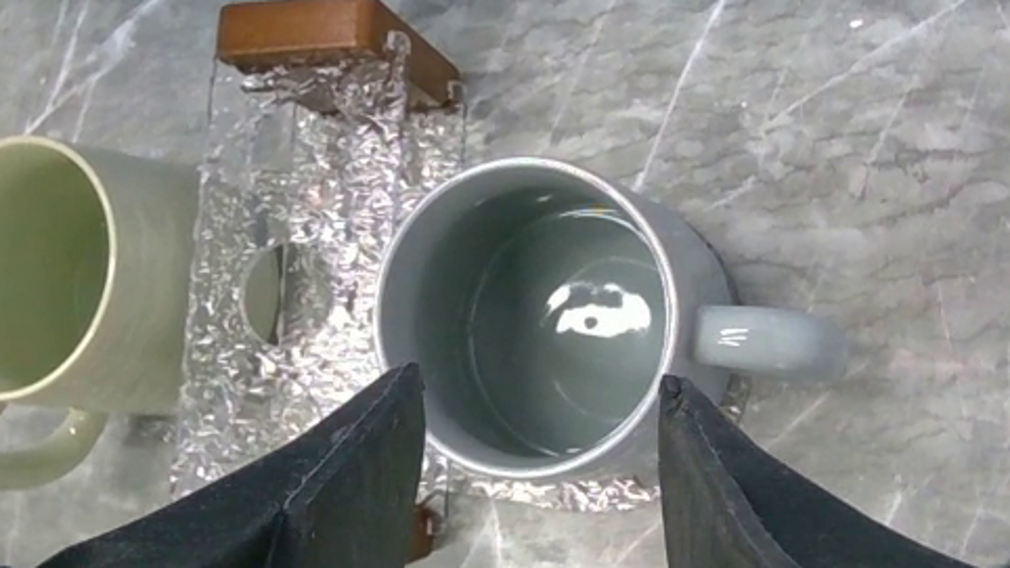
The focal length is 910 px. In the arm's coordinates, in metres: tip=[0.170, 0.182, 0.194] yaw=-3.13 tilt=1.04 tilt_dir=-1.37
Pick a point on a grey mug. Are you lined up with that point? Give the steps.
Grey mug: at (556, 292)
Spot straight below the gripper: (720, 400)
Error right in the image ≈ -0.060 m
Error up in the image ≈ 0.040 m
Image right, in the arm's axes = (cos(yaw), sin(yaw)) = (cos(-3.13), sin(-3.13)) = (-1.000, -0.012)
Image up, in the arm's axes = (-sin(yaw), cos(yaw)) = (0.012, -1.000)
Move = error right * image right + error up * image up = -0.060 * (-1.000, -0.012) + 0.040 * (0.012, -1.000) = (0.060, -0.039) m
Goal = tip + move = (0.170, 0.182) + (0.060, -0.039) = (0.230, 0.143) m
Distance to move = sqrt(0.060^2 + (-0.039)^2) = 0.072 m
Lined up (within 0.02 m)? 0.072 >= 0.02, so no
